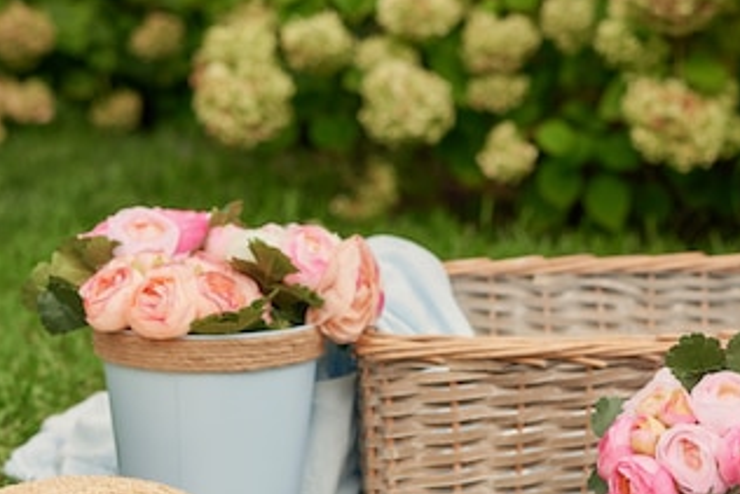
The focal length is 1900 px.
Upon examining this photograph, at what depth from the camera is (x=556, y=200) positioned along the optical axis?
453 centimetres

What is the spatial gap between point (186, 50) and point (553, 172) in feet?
7.51

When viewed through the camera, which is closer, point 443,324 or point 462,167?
point 443,324

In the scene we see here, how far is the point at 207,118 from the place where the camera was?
4.71m

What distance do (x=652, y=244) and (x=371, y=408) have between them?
204 cm

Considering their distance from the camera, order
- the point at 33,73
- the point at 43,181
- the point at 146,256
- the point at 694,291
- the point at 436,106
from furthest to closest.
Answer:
1. the point at 33,73
2. the point at 43,181
3. the point at 436,106
4. the point at 694,291
5. the point at 146,256

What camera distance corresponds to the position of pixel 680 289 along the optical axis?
3.13 metres

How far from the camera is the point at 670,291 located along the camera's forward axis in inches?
123

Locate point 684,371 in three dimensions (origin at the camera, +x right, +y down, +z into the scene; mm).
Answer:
(381, 150, 2286)

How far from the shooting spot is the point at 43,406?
337 centimetres

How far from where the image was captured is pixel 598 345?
100 inches

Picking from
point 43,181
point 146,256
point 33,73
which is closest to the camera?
point 146,256

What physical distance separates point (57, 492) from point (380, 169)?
2709 mm

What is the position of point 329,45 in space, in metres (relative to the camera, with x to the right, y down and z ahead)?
(-0.10, -0.47, 4.49)

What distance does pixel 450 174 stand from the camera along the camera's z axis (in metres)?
5.10

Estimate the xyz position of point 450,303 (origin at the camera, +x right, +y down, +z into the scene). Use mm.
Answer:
(127, 88, 2979)

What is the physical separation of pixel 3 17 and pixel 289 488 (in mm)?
3846

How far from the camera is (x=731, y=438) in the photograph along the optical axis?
2.16 meters

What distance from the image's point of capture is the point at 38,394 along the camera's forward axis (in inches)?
135

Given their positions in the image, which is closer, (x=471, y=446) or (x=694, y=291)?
(x=471, y=446)

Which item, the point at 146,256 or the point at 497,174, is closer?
the point at 146,256

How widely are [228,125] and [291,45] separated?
299mm

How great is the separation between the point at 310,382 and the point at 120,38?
4.16 metres
